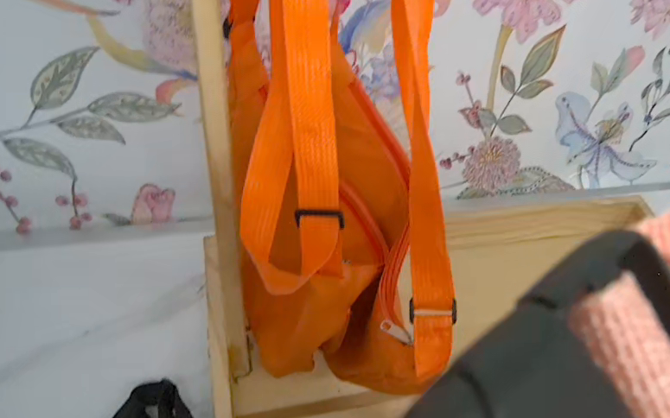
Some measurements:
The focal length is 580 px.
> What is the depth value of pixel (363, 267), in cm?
Close to 45.6 cm.
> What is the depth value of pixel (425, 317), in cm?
Close to 37.9 cm.
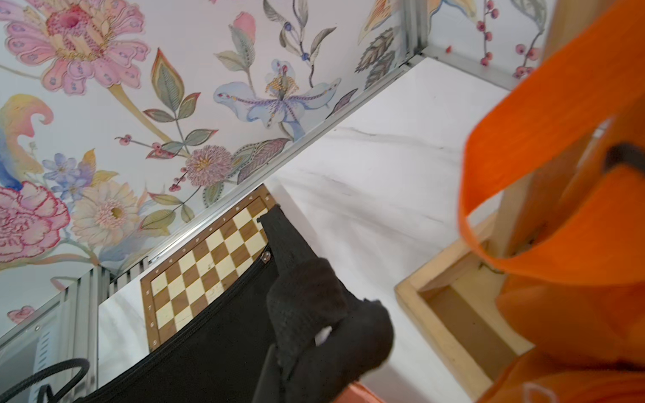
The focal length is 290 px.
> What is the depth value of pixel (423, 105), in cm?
Close to 46.5 cm.
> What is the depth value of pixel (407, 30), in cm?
Close to 54.5 cm.
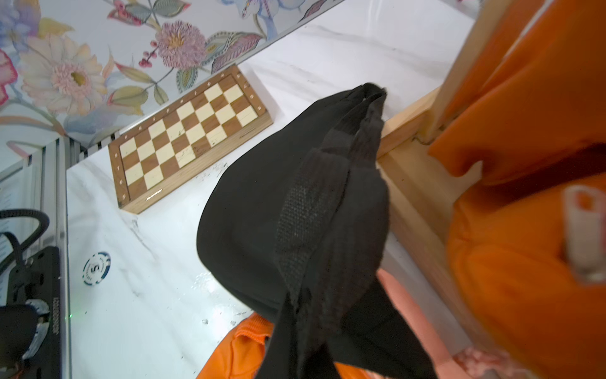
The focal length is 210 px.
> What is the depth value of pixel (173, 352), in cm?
Close to 23.5 cm.
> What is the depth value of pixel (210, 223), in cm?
Close to 25.9 cm.
